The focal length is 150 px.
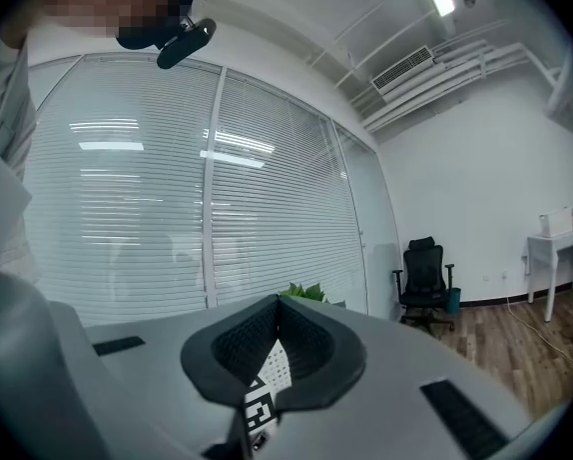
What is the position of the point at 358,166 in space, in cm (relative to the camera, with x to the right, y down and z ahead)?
(77.6, -67.2, 145.2)

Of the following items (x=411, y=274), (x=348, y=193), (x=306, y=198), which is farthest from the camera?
(x=411, y=274)

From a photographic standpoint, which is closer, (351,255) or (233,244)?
(233,244)

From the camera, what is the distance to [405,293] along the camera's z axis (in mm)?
1414

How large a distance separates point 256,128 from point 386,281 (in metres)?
1.780

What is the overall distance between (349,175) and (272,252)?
1056 mm

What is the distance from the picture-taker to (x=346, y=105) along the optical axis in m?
1.784

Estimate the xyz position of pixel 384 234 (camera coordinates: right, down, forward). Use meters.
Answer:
(1.091, 0.056, 1.514)

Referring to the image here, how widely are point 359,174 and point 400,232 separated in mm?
1190

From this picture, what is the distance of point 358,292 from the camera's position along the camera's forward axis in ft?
3.397

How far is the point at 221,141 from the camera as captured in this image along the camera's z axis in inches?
25.35

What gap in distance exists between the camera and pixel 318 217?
92.6 cm

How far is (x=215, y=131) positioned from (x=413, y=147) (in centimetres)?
261.0

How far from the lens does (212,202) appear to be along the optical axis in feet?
1.896

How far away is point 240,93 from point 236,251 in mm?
1012

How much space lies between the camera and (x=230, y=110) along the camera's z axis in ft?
2.301

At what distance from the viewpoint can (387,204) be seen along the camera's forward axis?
1774 mm

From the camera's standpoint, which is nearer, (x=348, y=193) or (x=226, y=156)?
(x=226, y=156)

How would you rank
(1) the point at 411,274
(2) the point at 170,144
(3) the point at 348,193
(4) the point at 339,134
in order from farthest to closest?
(1) the point at 411,274, (4) the point at 339,134, (3) the point at 348,193, (2) the point at 170,144

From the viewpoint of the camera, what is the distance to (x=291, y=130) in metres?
0.960

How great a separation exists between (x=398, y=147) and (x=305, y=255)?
244.1 cm

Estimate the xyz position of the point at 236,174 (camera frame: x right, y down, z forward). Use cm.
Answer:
(-23.7, -26.0, 66.4)
